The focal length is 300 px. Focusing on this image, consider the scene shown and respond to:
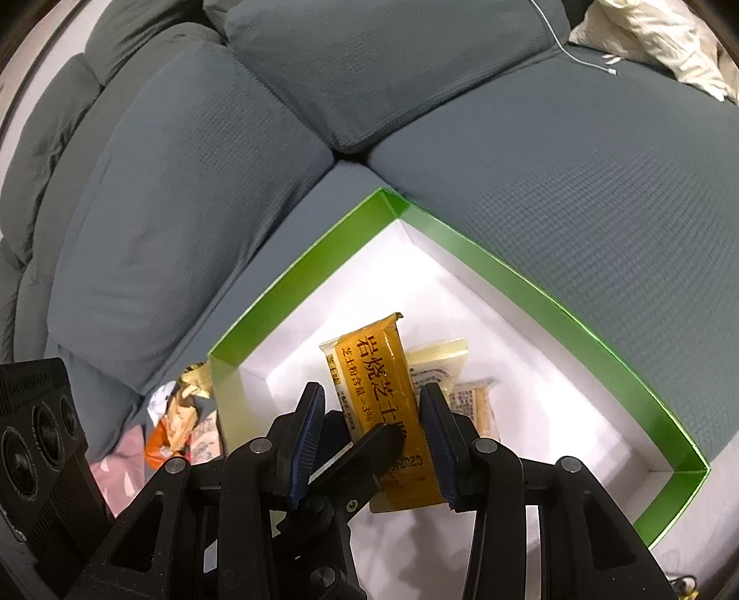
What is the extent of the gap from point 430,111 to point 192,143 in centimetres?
37.4

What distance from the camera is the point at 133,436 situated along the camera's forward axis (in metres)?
0.479

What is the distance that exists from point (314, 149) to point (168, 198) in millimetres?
243

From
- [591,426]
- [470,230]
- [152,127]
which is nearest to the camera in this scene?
[591,426]

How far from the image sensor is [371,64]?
0.327 meters

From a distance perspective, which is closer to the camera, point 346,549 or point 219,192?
point 346,549

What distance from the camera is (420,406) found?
0.115m

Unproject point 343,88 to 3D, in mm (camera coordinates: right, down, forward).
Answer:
(-37, -308, 345)

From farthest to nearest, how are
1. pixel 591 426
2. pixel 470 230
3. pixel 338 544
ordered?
pixel 470 230 → pixel 591 426 → pixel 338 544

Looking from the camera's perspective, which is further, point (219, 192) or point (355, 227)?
point (219, 192)

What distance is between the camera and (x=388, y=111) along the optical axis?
385 millimetres

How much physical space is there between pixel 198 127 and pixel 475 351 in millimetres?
447

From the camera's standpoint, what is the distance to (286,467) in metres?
0.072

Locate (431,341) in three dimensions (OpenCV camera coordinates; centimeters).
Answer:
(4.6, 3.1, 21.3)

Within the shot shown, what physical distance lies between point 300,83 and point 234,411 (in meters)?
0.424

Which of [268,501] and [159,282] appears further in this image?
[159,282]

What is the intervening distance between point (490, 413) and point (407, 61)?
0.461m

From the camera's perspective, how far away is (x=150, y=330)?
0.434m

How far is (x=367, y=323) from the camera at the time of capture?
25.0 centimetres

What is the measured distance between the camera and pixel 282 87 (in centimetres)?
34.6

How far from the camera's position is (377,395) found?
123mm

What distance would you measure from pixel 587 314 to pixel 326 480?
191 millimetres

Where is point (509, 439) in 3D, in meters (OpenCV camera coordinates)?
(0.087, 0.086, 0.154)
